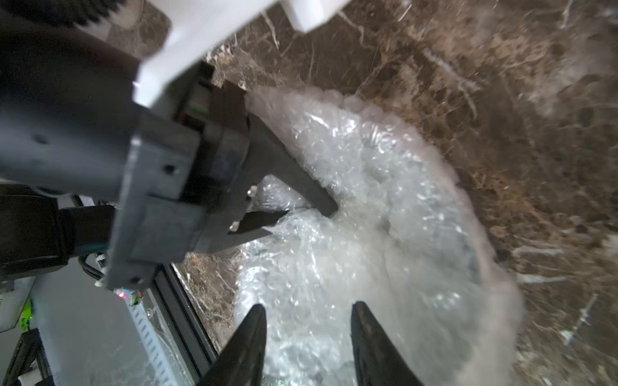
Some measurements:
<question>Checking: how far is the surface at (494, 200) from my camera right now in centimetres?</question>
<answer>14.7 cm</answer>
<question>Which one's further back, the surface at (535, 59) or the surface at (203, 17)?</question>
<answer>the surface at (535, 59)</answer>
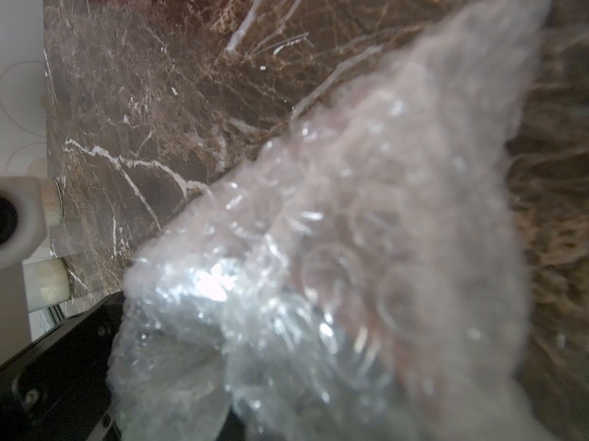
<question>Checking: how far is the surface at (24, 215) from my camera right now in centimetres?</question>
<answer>9.3 cm</answer>
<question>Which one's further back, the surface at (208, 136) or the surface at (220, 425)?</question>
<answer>the surface at (208, 136)</answer>
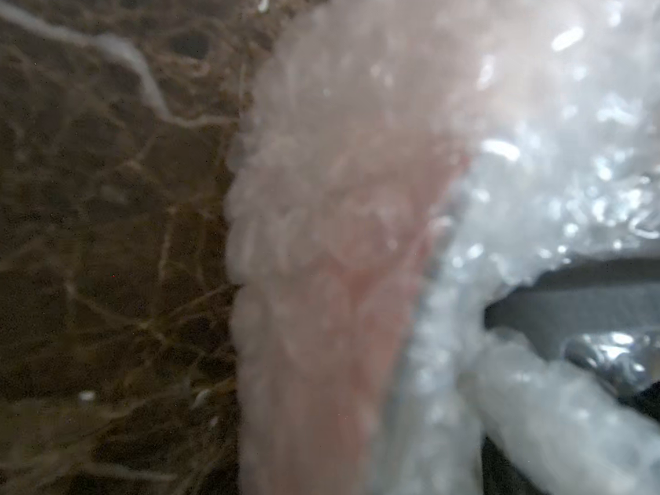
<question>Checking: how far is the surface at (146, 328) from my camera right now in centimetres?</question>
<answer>8.1 cm</answer>
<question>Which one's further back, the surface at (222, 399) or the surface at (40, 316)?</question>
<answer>the surface at (222, 399)</answer>
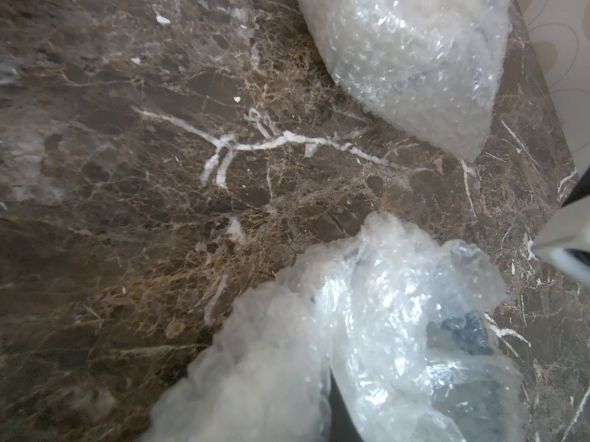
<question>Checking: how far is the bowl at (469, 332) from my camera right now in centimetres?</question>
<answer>12.3 cm</answer>
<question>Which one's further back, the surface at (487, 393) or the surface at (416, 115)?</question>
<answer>the surface at (416, 115)</answer>
